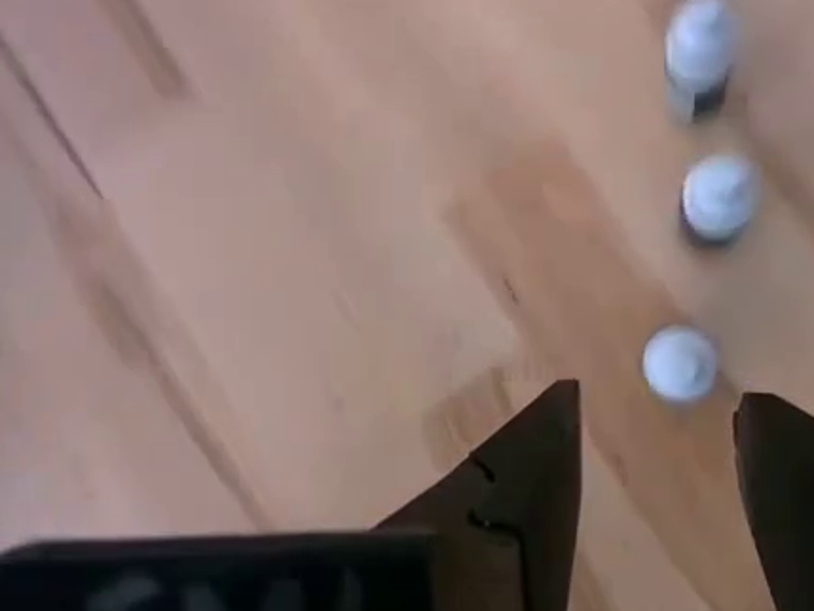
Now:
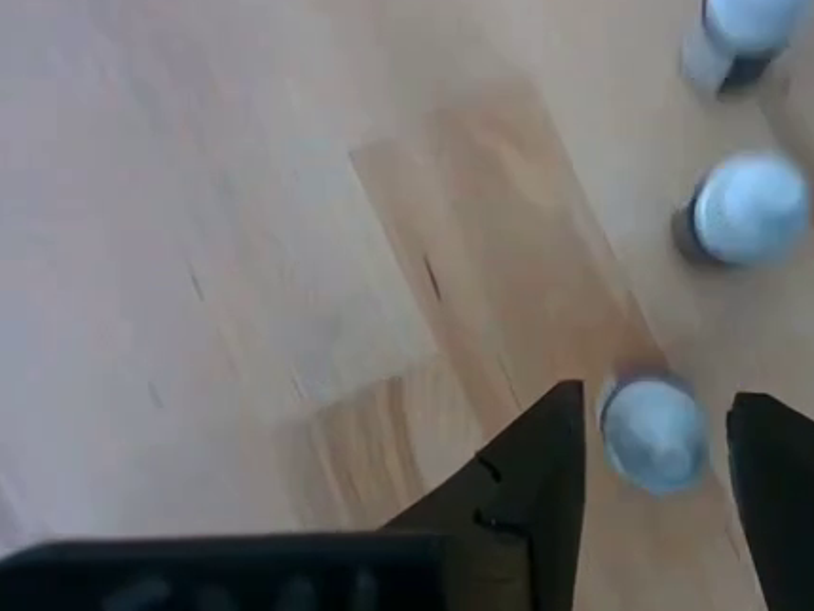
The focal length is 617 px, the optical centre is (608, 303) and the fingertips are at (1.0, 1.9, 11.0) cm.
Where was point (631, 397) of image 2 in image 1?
[661, 337]
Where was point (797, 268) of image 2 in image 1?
[777, 236]
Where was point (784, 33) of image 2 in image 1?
[721, 71]
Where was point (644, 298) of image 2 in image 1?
[665, 279]
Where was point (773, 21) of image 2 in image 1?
[711, 65]
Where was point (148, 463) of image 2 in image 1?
[337, 447]
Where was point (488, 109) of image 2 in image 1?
[530, 163]
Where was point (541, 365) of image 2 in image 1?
[599, 340]
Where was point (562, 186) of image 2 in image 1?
[592, 209]
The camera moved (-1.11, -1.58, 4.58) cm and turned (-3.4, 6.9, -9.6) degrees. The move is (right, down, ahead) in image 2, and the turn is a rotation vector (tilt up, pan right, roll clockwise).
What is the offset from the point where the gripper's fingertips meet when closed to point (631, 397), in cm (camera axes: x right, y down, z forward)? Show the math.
In image 1: (661, 337)
Lens distortion: small
With the camera's turn undone = (661, 337) rotated by (3.4, -6.9, 9.6) degrees = (584, 303)
Shift in y = 303 - 397 = -94 px
Pixels from centre = 303 - 303 = 0 px
Depth = (focal length × move down - pixels from centre × move ahead) / shift = (617 × (-1.58) - 0 × 4.58) / (-94) = (-974.86 - 0) / (-94) = -974.86 / (-94) = 10.4 cm
Right of the camera = (x - centre x) × depth / focal length = (631 - 608) × 10.4 / 617 = 0.4 cm
Down from the camera = (y - centre y) × depth / focal length = (397 - 303) × 10.4 / 617 = 1.6 cm
From the fingertips = (right, down, depth) - fingertips = (0.4, 1.6, 10.4) - (1.0, 1.9, 11.0) = (-0.6, -0.3, -0.6) cm
Between the fingers? yes
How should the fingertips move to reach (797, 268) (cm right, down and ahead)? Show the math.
In image 1: (777, 236)
Lens distortion: small
With the camera's turn undone = (777, 236) rotated by (3.4, -6.9, 9.6) degrees = (712, 224)
Shift in x = 712 - 797 = -85 px
Pixels from centre = 712 - 608 = 104 px
Depth = (focal length × move right - pixels from centre × move ahead) / shift = (617 × (-1.11) - 104 × 4.58) / (-85) = (-684.87 - 476.32) / (-85) = -1161.19 / (-85) = 13.7 cm
Right of the camera = (x - centre x) × depth / focal length = (797 - 608) × 13.7 / 617 = 4.2 cm
Down from the camera = (y - centre y) × depth / focal length = (268 - 303) × 13.7 / 617 = -0.8 cm
From the fingertips = (right, down, depth) - fingertips = (4.2, -0.8, 13.7) - (1.0, 1.9, 11.0) = (3.2, -2.7, 2.7) cm
Between the fingers? no
